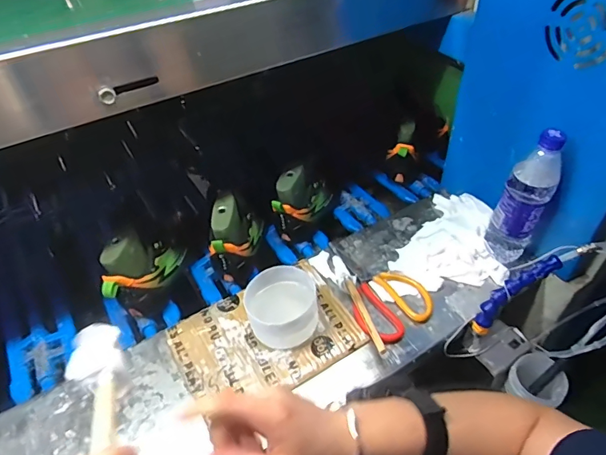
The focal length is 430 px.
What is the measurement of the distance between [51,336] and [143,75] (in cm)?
49.8

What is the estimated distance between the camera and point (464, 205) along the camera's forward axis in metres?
0.755

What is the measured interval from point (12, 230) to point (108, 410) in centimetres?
72.9

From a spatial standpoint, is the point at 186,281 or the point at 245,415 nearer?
the point at 245,415

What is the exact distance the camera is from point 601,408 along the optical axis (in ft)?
5.322

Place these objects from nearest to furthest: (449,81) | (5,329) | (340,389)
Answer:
(340,389) → (5,329) → (449,81)

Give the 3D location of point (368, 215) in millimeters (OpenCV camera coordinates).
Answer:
(129, -23, 836)

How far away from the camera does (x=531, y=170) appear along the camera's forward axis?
0.613 metres

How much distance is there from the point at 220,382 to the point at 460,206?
0.502m

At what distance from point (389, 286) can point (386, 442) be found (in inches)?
13.55

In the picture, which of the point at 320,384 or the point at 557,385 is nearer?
the point at 320,384

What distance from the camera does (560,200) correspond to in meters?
0.633

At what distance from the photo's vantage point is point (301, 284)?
0.608 meters

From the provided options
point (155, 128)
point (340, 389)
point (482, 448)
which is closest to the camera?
point (482, 448)

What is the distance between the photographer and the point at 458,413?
1.288 ft

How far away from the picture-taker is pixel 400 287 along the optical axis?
65.7cm

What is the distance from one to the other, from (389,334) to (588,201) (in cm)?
35.0

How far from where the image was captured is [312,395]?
54.1 cm

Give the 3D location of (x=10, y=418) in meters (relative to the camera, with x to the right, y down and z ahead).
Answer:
(-0.362, 0.237, 0.560)

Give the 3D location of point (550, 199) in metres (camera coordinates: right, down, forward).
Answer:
(0.388, -0.043, 0.646)

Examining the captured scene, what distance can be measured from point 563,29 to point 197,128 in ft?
2.695

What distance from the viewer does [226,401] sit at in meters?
0.308

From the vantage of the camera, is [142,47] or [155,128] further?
[155,128]
